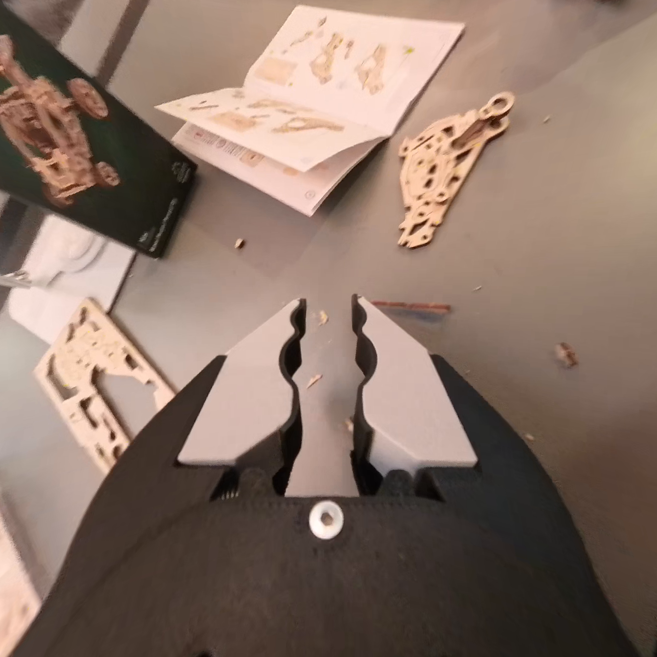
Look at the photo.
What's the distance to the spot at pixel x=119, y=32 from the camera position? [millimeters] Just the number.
363

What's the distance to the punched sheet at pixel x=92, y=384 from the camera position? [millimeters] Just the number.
241

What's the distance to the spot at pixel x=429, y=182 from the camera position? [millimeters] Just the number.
180

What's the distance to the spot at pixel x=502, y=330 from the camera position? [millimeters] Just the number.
149

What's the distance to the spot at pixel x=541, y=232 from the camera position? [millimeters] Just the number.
152

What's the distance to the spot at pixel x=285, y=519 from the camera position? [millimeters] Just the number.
49

